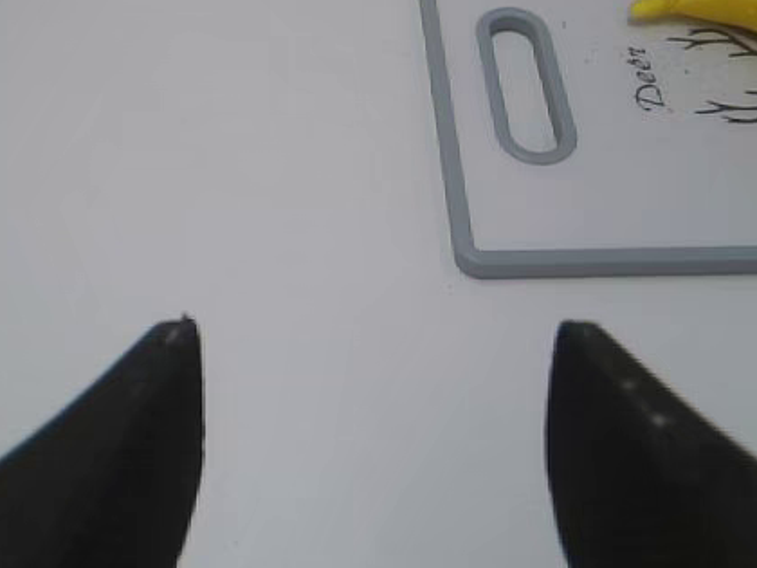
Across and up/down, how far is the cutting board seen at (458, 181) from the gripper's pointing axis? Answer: 0.04 m to the right / 0.09 m down
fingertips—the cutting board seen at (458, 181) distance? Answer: around 0.30 m
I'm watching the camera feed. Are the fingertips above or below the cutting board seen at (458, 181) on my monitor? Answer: below
